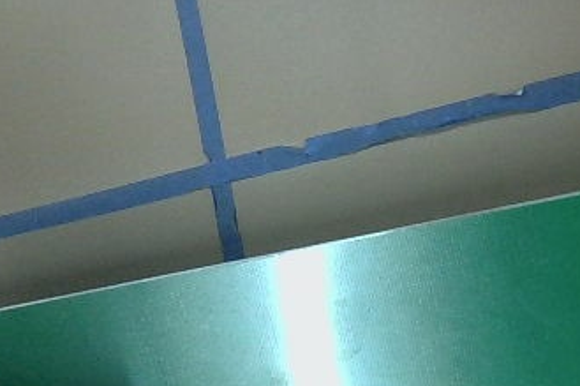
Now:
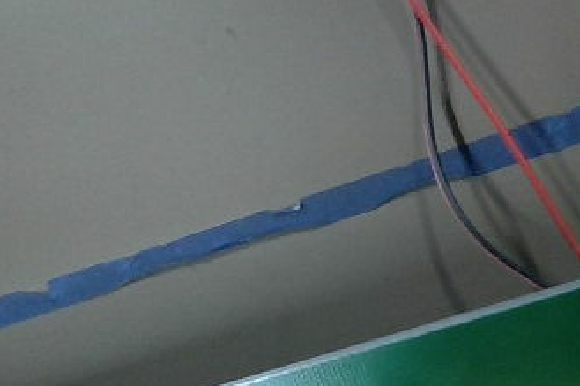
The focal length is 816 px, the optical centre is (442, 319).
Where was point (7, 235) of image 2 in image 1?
[277, 98]
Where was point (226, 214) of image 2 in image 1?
[459, 94]
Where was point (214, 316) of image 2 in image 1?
[438, 180]
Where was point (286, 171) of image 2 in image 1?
[514, 61]
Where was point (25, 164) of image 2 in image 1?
[298, 40]
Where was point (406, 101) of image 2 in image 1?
out of view
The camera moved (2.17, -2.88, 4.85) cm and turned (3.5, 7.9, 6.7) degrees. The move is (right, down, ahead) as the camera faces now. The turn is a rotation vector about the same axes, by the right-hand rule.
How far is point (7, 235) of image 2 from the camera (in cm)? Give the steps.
Match in image 1: (277, 98)
Lens distortion: small
With the camera's turn undone = (277, 98) rotated by (-3.5, -7.9, -6.7) degrees = (136, 171)
Parallax in x = 136 - 7 = 129 px
Pixels from centre = 136 - 442 = -306 px
Depth = (focal length * move right - pixels from centre * move ahead) / parallax = (816 * 2.17 - (-306) * 4.85) / 129 = (1770.72 - (-1484.1)) / 129 = 3254.82 / 129 = 25.2 cm
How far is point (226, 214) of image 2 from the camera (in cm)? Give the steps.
Match in image 1: (459, 94)
Lens distortion: small
With the camera's turn undone = (459, 94) rotated by (-3.5, -7.9, -6.7) degrees = (323, 151)
Parallax in x = 323 - 226 = 97 px
Pixels from centre = 323 - 442 = -119 px
Depth = (focal length * move right - pixels from centre * move ahead) / parallax = (816 * 2.17 - (-119) * 4.85) / 97 = (1770.72 - (-577.15)) / 97 = 2347.87 / 97 = 24.2 cm
